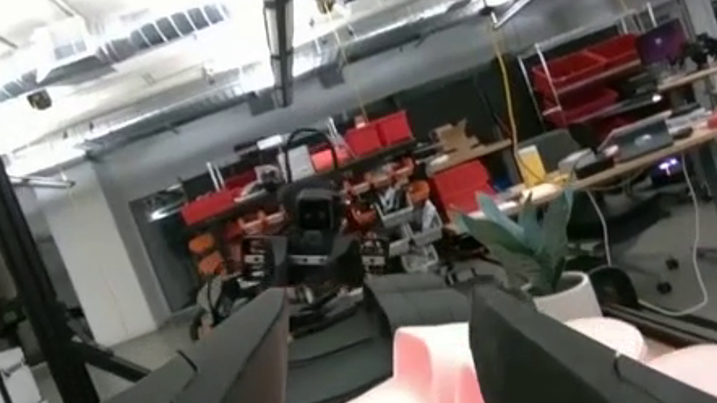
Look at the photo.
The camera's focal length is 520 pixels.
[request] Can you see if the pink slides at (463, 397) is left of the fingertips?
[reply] no
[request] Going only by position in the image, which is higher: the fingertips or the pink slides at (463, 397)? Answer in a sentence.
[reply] The fingertips are higher in the image.
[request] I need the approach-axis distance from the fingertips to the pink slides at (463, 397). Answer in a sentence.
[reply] The pink slides at (463, 397) are 104 millimeters ahead.
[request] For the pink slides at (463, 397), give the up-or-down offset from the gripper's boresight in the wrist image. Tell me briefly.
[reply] Should be 109 millimeters down.
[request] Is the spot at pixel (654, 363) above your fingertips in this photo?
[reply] No.
